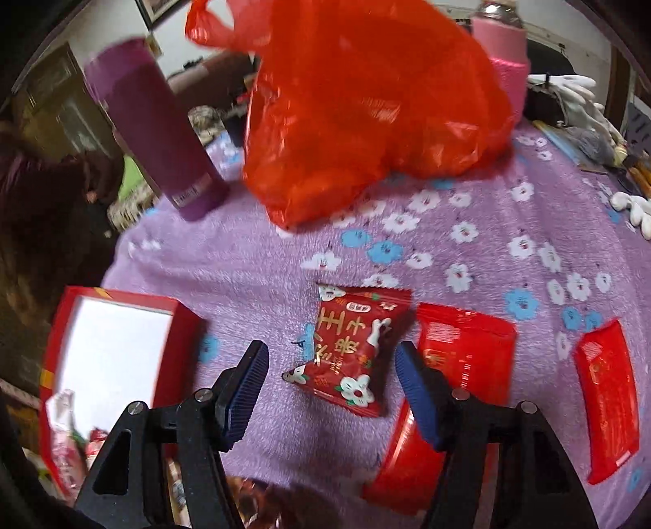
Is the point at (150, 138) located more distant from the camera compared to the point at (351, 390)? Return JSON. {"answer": true}
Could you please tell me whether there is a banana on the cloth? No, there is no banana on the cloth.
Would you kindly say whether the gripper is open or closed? It is open.
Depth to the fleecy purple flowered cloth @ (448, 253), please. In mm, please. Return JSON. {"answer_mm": 150}
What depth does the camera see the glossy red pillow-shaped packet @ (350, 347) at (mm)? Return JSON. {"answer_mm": 111}
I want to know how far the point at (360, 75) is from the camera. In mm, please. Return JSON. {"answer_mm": 129}
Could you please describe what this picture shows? A gripper with two dark fingers reaches over a purple flowered cloth holding red packets, a red box, a purple bottle and an orange-red plastic bag.
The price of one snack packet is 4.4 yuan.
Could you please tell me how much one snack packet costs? One snack packet costs 4.4 yuan.
